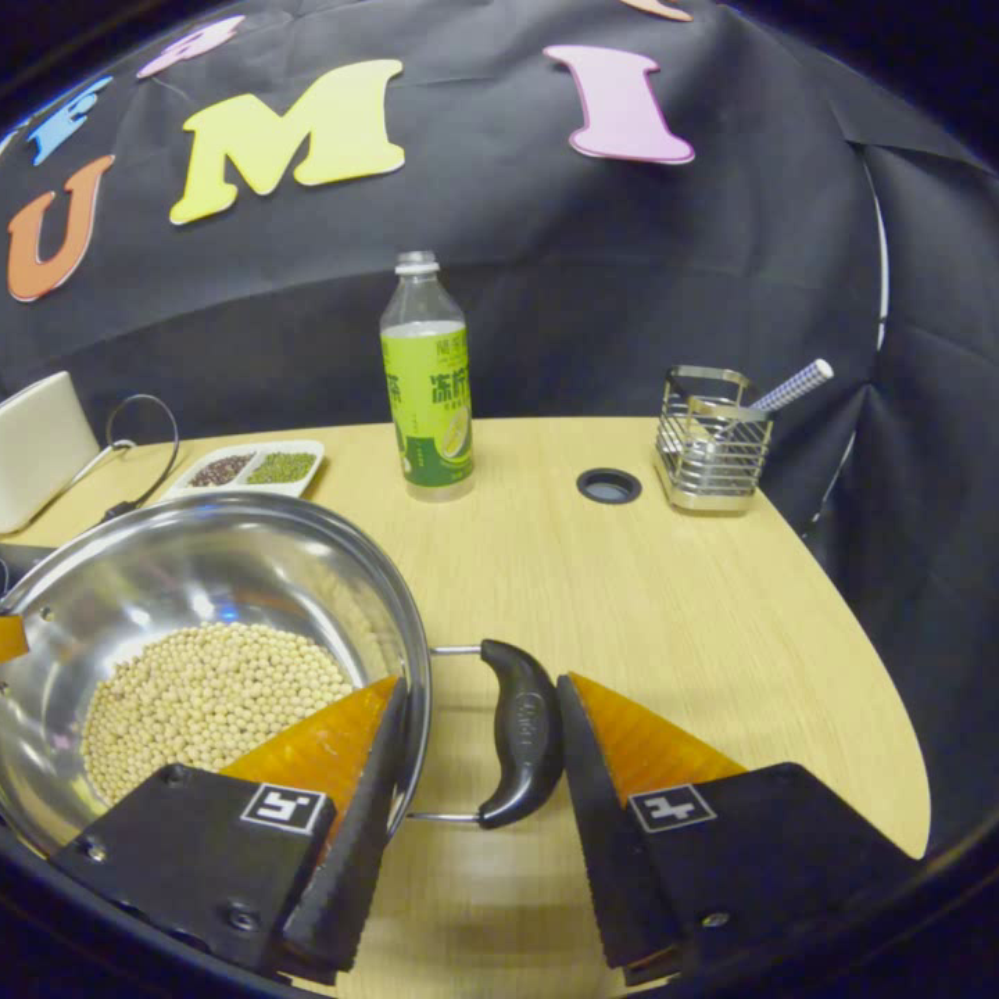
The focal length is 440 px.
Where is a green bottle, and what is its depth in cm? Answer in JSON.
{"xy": [425, 321], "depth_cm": 27.9}
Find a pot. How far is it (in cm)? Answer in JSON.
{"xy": [233, 557], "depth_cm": 23.2}
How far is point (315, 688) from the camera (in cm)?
19.4
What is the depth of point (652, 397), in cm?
58.8
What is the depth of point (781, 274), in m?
0.442
